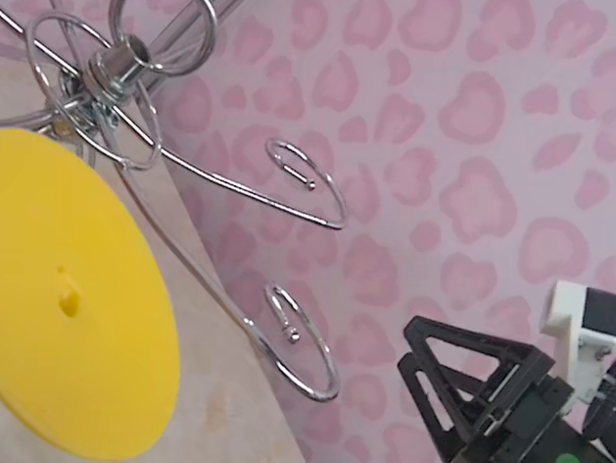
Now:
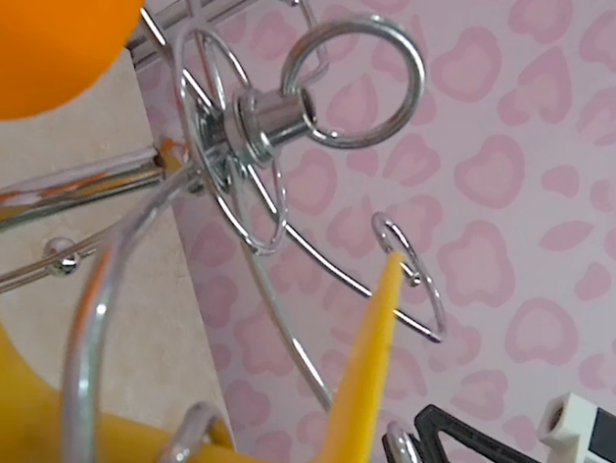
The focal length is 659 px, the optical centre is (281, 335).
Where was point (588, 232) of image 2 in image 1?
[576, 143]
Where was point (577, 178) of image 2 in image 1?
[555, 94]
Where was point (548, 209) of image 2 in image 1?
[534, 131]
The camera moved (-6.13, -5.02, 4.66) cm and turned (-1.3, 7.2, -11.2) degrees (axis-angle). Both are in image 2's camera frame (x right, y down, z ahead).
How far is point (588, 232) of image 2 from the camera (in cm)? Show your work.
Same point in image 1: (576, 143)
Lens distortion: small, but non-square pixels can throw off triangulation
Estimated depth: about 67.6 cm
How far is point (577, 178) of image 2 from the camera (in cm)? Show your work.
Same point in image 1: (555, 94)
Lens distortion: small, but non-square pixels can throw off triangulation
Estimated depth: about 67.6 cm
